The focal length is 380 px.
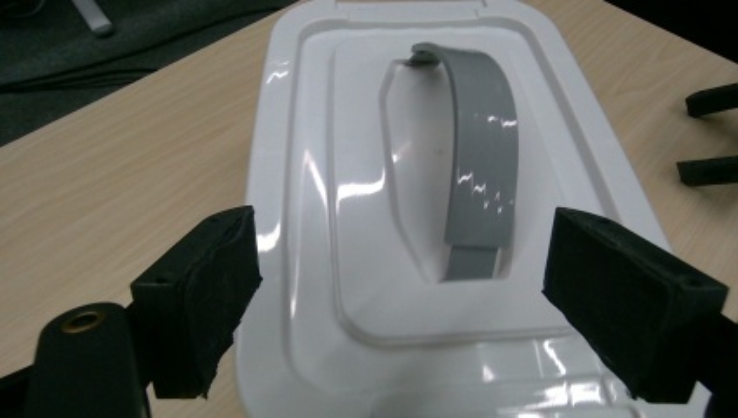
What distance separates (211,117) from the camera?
0.36 metres

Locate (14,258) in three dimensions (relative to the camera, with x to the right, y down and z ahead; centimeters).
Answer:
(-26.6, 3.7, 28.2)

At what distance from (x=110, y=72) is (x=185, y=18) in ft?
1.18

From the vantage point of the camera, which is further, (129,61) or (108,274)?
(129,61)

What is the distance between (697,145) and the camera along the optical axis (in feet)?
1.16

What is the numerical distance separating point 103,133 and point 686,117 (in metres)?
0.56

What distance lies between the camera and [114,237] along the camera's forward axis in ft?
0.96

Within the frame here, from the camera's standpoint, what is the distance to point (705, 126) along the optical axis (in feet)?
1.20

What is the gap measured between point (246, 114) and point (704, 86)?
0.47 m

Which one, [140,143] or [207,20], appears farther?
[207,20]

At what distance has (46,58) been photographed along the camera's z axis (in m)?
1.32

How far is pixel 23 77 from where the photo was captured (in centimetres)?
127.2

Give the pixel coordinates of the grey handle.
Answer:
[477, 164]

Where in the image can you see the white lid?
(348, 190)

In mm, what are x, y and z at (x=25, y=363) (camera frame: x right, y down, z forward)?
(-224, 100, 245)

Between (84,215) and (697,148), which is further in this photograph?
(697,148)

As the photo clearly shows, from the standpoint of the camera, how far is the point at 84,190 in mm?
314

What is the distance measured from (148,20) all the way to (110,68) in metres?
0.28

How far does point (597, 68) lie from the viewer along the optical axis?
1.319 feet
